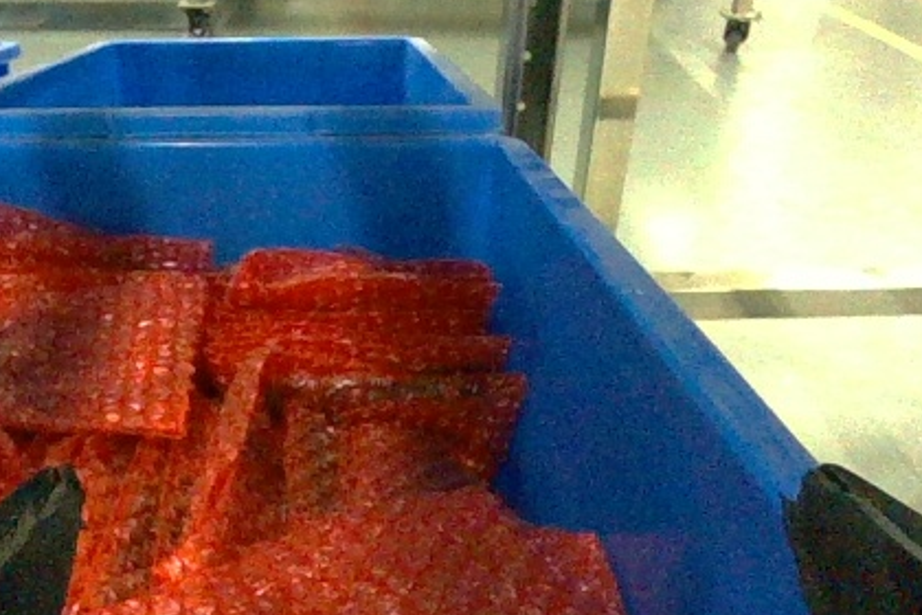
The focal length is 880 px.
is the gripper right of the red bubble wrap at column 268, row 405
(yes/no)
yes
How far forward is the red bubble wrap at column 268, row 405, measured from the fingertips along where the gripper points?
approx. 23.2 centimeters
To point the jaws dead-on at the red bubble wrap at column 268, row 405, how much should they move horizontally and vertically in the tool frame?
left by 4.8 centimeters, then down by 16.5 centimeters
